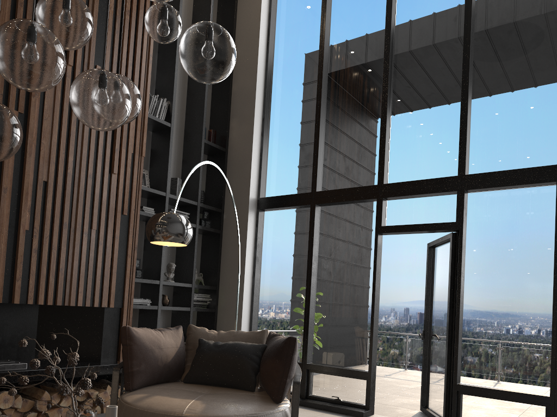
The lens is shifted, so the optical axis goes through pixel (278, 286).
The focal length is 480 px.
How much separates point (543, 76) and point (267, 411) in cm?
397

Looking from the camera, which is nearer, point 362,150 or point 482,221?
point 482,221

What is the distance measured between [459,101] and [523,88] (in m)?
0.59

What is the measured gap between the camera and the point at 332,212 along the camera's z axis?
5.66m

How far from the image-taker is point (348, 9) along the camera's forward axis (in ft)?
18.8

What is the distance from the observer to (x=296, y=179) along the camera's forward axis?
6.00 metres

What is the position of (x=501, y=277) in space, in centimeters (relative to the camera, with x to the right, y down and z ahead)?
(212, -8, 453)

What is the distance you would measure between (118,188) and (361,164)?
2.70 meters

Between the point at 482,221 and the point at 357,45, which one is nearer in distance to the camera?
the point at 482,221

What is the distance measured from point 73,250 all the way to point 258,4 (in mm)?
4146

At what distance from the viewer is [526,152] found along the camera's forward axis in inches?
176

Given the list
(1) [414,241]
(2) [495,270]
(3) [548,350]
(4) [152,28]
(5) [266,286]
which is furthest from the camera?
(1) [414,241]

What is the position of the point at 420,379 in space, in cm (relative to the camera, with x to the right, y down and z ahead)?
(250, 165, 838)

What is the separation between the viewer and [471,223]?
4725 millimetres

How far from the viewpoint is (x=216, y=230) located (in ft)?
20.4

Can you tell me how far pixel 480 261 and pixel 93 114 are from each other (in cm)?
390

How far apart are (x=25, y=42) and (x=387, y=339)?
9151 mm

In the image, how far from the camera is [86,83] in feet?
6.00

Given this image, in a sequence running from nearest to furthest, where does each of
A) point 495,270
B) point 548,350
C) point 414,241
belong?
point 548,350 → point 495,270 → point 414,241

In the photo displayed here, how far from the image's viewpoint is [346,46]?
18.8ft

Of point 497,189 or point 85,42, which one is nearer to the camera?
point 85,42

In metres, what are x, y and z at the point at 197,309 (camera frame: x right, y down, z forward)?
(-1.01, 0.29, 5.96)

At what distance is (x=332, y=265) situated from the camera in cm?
561
